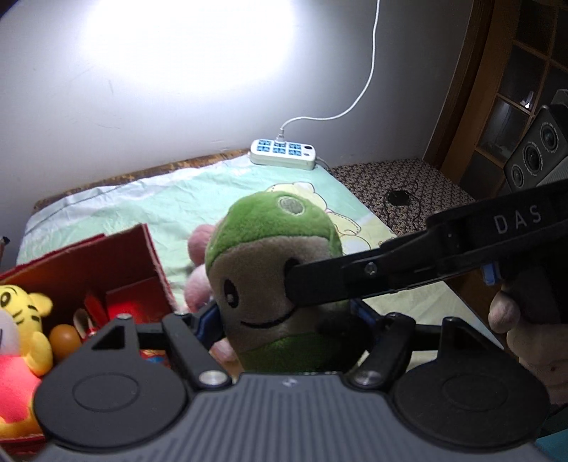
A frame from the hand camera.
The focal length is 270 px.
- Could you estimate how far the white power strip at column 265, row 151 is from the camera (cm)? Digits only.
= 65.8
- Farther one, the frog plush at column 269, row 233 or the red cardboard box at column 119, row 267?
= red cardboard box
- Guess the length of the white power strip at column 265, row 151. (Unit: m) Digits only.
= 0.171
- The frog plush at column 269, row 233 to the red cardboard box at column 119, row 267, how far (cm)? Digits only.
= 26.1
